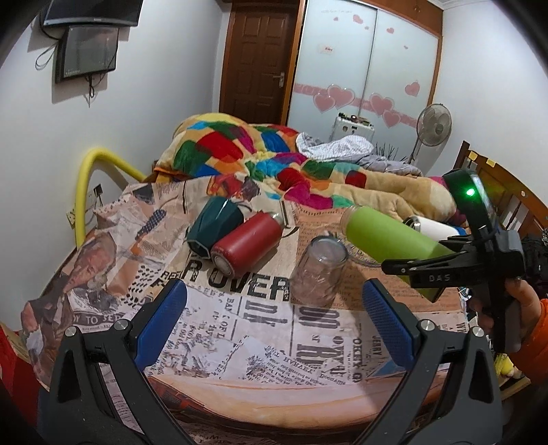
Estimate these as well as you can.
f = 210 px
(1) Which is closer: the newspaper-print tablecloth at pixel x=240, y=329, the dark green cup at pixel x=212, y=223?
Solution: It's the newspaper-print tablecloth.
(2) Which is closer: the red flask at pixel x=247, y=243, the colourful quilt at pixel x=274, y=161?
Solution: It's the red flask.
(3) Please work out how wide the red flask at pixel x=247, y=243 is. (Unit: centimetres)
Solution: I'd say 5.8 cm.
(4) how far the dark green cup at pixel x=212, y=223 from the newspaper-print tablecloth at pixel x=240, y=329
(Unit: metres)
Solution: 0.158 m
